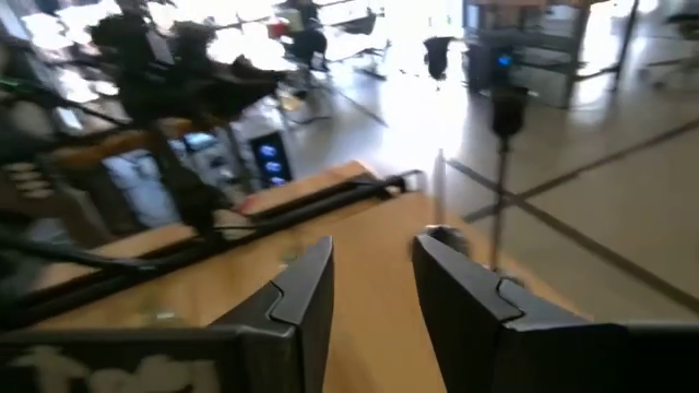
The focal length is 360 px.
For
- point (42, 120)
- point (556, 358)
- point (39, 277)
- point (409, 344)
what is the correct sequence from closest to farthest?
point (556, 358) < point (409, 344) < point (39, 277) < point (42, 120)

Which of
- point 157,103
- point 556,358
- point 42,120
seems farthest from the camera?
point 42,120

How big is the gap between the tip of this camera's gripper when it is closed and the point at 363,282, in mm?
296

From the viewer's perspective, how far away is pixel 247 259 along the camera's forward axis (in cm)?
68.9

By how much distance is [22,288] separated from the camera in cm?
66.9

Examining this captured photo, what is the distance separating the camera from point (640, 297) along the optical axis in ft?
4.658

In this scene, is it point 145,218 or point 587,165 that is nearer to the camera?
point 145,218

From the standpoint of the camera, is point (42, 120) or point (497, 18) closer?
point (42, 120)

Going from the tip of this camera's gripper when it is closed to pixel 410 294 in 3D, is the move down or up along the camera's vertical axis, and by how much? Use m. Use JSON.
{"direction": "down", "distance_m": 0.086}

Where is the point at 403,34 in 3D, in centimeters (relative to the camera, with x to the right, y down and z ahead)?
(76.4, -218.5, 479.0)

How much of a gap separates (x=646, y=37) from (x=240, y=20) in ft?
13.869

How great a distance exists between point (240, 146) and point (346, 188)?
1179 mm

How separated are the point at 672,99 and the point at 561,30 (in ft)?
3.377

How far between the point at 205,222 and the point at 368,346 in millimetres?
479

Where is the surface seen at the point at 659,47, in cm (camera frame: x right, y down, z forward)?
(299.3, -141.2, 335.1)

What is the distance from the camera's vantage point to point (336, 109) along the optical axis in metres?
3.936

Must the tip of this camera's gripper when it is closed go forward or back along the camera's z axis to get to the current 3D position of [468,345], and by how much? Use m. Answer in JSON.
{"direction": "back", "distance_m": 0.037}

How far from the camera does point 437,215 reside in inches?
18.53

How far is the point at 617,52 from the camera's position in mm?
3096

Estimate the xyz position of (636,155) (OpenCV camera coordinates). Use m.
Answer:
(1.892, -0.255, 2.284)

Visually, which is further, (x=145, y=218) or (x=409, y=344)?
(x=145, y=218)

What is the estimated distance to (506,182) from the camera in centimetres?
226.5

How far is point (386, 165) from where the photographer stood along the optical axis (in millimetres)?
2666

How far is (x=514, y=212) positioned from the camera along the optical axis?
202.6 centimetres

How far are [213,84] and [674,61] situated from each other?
163.48 inches

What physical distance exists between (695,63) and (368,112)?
2.870m

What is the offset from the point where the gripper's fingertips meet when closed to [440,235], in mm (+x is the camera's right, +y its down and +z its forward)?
(97, 28, 296)
